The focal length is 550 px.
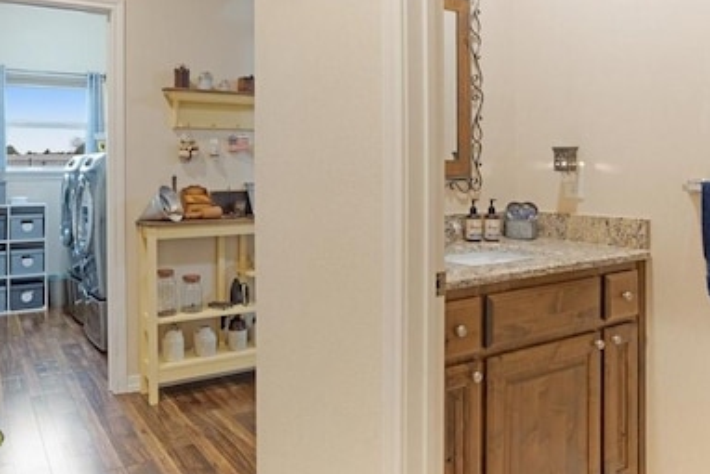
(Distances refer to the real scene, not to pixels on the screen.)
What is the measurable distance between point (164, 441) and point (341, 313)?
1.44m

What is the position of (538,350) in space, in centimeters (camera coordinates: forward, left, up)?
(184, -54, -33)

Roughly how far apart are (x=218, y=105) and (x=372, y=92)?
2019 millimetres

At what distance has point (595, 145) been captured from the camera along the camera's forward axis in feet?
7.60

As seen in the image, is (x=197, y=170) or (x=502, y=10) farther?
(x=197, y=170)

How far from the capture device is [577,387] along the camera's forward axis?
1.98m

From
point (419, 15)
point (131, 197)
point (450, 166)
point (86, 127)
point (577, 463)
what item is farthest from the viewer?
point (86, 127)

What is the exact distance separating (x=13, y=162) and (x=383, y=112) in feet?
15.6

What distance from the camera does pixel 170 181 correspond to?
309 centimetres

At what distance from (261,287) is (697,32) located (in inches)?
67.0

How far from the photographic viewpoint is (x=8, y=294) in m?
4.56

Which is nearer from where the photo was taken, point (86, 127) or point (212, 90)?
point (212, 90)

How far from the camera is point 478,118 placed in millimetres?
2449

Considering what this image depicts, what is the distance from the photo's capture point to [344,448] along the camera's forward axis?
160cm

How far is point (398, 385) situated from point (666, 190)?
1.32m

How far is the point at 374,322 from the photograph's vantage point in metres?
1.47

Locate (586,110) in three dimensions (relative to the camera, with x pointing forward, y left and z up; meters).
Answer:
(2.32, -0.89, 0.51)

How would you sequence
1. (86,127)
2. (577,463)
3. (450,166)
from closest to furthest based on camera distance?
(577,463)
(450,166)
(86,127)

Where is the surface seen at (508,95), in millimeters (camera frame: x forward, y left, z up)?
(2525, -659, 634)

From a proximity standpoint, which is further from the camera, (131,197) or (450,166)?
(131,197)

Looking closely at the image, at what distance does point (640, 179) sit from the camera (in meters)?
2.19

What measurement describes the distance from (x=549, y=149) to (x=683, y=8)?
0.67m

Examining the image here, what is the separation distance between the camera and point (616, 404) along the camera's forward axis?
2129 mm
